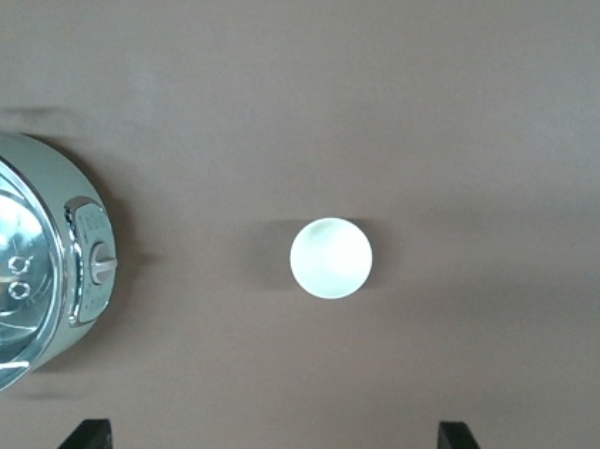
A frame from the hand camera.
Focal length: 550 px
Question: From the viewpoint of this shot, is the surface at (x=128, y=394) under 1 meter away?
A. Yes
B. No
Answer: A. Yes

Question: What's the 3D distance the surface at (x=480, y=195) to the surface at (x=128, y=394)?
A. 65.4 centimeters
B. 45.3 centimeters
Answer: B. 45.3 centimeters

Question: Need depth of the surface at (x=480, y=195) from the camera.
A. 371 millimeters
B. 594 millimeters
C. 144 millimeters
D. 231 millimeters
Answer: B. 594 millimeters

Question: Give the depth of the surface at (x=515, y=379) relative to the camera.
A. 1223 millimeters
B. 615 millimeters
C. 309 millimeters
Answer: B. 615 millimeters

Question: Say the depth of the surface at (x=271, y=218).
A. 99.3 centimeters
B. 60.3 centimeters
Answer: B. 60.3 centimeters

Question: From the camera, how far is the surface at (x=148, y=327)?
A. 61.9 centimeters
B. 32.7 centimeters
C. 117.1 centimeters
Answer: A. 61.9 centimeters

